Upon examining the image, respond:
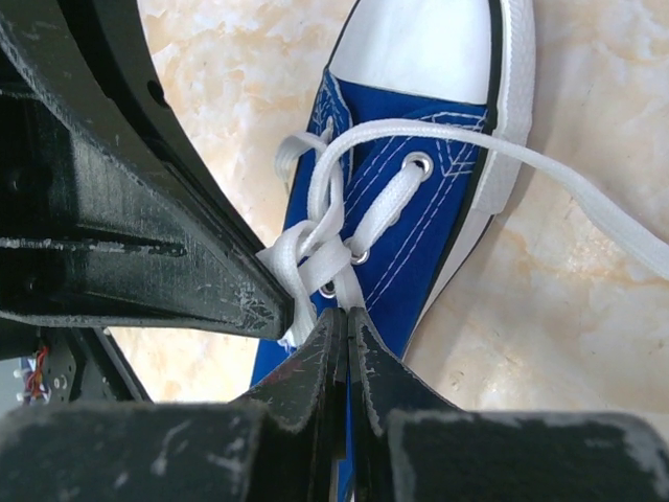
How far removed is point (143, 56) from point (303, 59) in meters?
0.11

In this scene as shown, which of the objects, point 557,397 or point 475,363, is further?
point 475,363

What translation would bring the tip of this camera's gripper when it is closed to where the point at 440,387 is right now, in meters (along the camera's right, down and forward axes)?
(0.041, 0.036, 0.039)

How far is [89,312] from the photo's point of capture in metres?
0.13

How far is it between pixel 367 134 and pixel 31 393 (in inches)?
21.12

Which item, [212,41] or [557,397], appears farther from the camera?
[212,41]

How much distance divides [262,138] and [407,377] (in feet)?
0.65

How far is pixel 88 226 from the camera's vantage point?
0.12 meters

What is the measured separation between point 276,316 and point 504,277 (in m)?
0.09

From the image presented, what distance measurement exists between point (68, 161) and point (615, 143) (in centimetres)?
16.1

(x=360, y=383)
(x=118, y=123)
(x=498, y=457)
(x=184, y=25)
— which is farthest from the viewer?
(x=184, y=25)

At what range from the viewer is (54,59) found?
10.7cm

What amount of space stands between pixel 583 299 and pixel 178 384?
10.95 inches

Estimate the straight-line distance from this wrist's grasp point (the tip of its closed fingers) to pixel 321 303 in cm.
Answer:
1.0

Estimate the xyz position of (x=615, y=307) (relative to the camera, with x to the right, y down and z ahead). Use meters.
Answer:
(0.093, 0.019, 0.143)

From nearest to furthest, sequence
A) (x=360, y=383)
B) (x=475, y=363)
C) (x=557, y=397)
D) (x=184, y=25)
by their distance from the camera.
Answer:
(x=360, y=383), (x=557, y=397), (x=475, y=363), (x=184, y=25)

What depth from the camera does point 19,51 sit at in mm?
100

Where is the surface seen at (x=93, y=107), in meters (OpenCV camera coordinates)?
(-0.058, -0.035, 0.112)

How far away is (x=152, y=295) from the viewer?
12.8 centimetres

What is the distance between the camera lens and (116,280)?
0.423ft

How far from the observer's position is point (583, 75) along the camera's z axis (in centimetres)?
14.8

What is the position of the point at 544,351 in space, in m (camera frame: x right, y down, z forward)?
(0.076, 0.037, 0.159)

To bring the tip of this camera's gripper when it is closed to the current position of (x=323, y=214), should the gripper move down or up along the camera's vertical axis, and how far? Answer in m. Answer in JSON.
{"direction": "up", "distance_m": 0.033}

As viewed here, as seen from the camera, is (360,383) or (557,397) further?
(557,397)

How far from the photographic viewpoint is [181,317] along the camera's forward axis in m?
0.13

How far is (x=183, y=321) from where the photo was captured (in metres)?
0.13

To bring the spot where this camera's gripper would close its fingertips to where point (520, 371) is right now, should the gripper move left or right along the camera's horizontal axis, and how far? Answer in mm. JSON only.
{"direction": "right", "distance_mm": 66}
